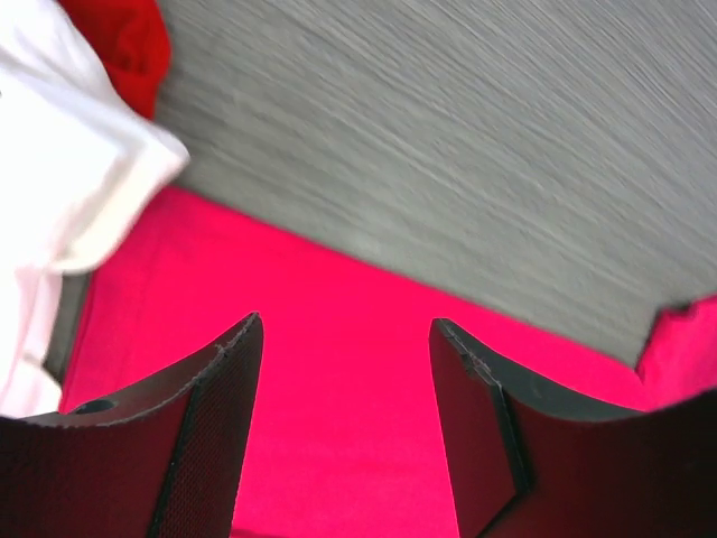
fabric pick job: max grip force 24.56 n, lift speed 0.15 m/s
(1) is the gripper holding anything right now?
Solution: no, the jaws are open with nothing gripped between them.
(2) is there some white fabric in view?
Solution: yes, there's white fabric on the left side.
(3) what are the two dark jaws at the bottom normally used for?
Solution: gripping and picking things up
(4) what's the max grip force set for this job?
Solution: 24.56 n
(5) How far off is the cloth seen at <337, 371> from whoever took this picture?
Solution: The depth is 25.1 cm.
